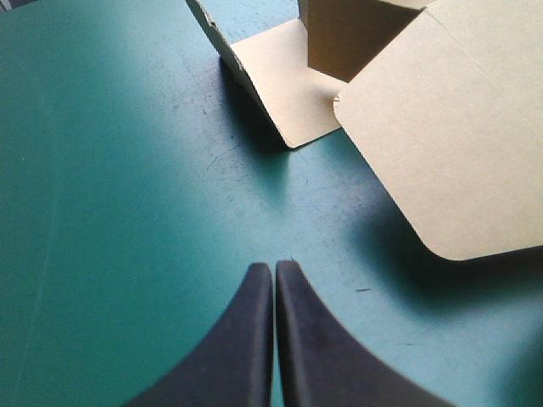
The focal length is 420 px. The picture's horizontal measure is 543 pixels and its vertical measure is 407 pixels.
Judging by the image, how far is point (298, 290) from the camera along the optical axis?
9.7 centimetres

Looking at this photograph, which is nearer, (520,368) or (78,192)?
(520,368)

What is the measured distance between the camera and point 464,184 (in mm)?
229

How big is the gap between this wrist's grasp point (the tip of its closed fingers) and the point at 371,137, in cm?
15.6

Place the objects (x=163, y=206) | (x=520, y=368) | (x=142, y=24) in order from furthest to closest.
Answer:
(x=142, y=24)
(x=163, y=206)
(x=520, y=368)

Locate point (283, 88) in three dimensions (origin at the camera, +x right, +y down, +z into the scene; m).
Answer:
(0.015, -0.093, 0.412)

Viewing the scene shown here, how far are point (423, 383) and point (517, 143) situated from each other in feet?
0.457

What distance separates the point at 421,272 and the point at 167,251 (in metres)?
0.179

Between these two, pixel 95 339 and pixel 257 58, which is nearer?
pixel 95 339

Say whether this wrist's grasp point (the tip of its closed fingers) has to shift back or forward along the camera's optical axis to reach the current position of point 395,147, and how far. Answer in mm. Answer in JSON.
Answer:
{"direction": "forward", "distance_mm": 126}

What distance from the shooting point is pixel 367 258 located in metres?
0.283

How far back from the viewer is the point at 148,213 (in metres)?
0.341

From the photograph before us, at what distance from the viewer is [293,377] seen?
0.068m

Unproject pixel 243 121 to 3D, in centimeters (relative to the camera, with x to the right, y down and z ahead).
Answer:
(-2.4, -5.7, 39.2)

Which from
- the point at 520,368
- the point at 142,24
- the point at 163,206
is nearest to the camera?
the point at 520,368

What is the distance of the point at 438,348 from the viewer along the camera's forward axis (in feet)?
0.791

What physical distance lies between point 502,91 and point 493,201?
2.44 inches

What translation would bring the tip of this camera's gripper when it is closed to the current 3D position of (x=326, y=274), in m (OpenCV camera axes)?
(0.037, 0.030, 0.161)

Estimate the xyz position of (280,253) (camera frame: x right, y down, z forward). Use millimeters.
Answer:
(9, 50, 297)

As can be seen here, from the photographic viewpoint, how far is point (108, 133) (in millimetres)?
415

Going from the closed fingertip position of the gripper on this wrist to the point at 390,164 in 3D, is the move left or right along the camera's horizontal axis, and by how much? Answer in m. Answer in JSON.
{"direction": "right", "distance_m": 0.069}

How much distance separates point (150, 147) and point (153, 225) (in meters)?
0.090

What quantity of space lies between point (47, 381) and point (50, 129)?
0.261m

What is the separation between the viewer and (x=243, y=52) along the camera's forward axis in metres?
0.462

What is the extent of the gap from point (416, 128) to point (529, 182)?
0.208ft

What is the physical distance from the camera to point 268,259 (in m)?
0.296
